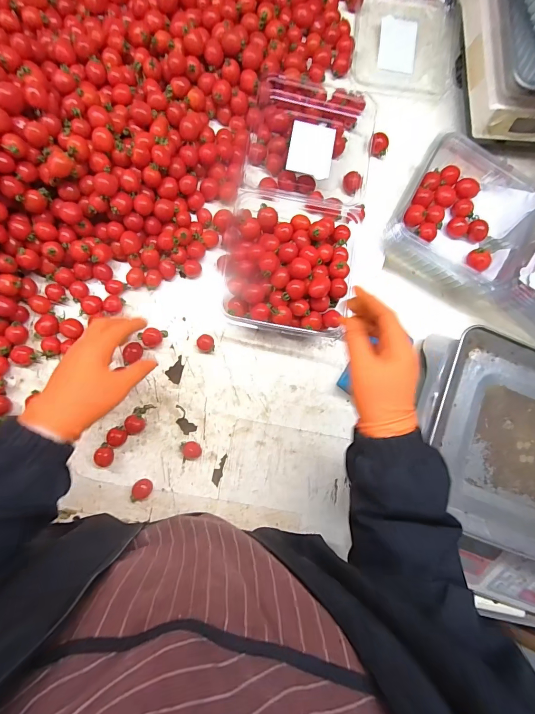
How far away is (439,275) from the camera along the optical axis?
20.48 inches

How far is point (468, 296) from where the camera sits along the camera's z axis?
0.54m

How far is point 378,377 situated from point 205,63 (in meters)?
0.50

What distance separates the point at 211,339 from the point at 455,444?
1.088 ft

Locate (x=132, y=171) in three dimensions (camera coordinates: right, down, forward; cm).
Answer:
(-17.2, -23.6, 44.8)

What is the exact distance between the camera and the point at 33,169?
16.32 inches

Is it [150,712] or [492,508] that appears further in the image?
[492,508]

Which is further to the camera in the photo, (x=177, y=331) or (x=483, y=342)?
(x=177, y=331)

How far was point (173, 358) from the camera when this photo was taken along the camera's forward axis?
48.8cm

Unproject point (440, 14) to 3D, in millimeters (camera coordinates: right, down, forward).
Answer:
(281, -557, 573)

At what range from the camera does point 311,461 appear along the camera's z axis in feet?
1.65

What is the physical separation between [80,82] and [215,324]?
35.1 cm

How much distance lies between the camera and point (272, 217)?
0.47 m

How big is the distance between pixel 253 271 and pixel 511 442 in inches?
14.93

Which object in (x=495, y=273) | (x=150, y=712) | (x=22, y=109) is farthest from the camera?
(x=495, y=273)

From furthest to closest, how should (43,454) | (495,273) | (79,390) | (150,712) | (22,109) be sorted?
(495,273) > (22,109) > (79,390) > (43,454) > (150,712)

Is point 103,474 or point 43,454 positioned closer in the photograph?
point 43,454

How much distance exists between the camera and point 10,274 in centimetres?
42.5

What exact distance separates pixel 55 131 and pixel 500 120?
1.980ft

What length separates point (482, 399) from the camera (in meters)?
0.43

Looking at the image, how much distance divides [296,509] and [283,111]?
1.835ft

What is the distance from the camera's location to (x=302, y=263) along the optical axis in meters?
0.44

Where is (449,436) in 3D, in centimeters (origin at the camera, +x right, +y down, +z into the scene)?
(21.5, 9.4, 41.6)
